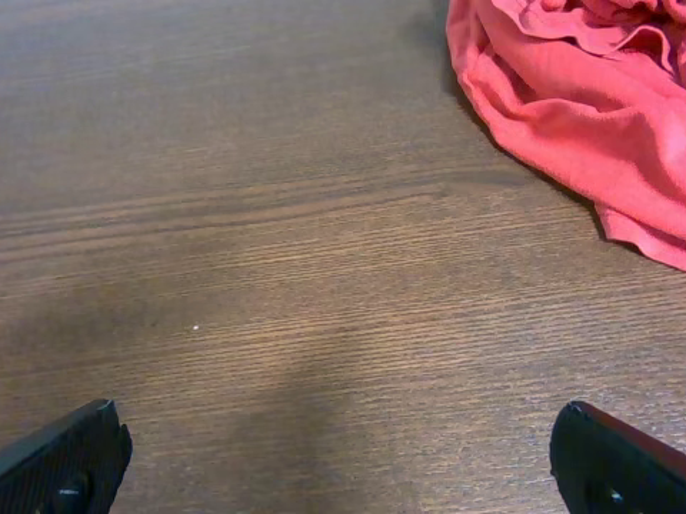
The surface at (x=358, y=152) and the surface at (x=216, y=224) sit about 9.5 centimeters from each other.
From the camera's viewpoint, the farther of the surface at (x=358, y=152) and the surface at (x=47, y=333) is the surface at (x=358, y=152).
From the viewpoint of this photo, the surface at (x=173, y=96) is 33.0 centimeters away.
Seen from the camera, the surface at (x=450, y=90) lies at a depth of 30.6 centimeters.
